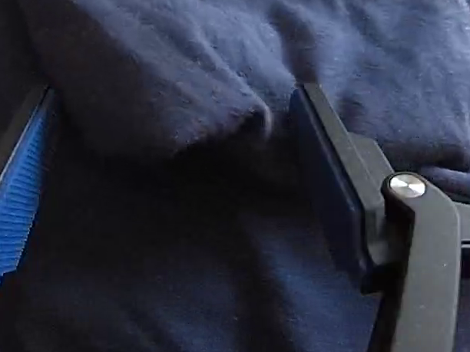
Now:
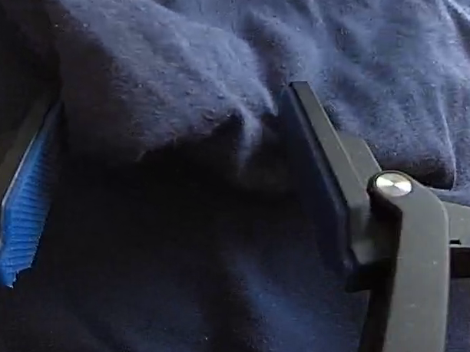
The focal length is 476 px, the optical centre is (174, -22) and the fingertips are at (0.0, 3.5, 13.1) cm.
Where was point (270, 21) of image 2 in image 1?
[295, 8]
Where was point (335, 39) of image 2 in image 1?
[357, 25]
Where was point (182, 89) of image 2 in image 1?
[208, 88]
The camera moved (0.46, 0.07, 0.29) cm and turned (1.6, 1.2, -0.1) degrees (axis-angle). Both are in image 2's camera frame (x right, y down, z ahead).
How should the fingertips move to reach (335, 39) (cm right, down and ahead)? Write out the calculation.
In image 1: (357, 25)
Lens distortion: significant, but it mostly cancels in the depth
Without the rotation = (357, 25) rotated by (-1.6, -1.2, 0.1) degrees = (346, 38)
Disparity in x = 346 - 335 = 11 px
Pixels from centre = 346 - 174 = 172 px
Depth = (focal length * move right - pixels from centre * move ahead) / disparity = (476 * 0.46 - 172 * 0.29) / 11 = (218.96 - 49.88) / 11 = 169.08 / 11 = 15.4 cm
Right of the camera ≈ 5.5 cm
Down from the camera ≈ 2.1 cm
From the fingertips = (right, down, depth) - fingertips = (5.5, 2.1, 15.4) - (0.0, 3.5, 13.1) = (5.5, -1.4, 2.3) cm
Between the fingers? no
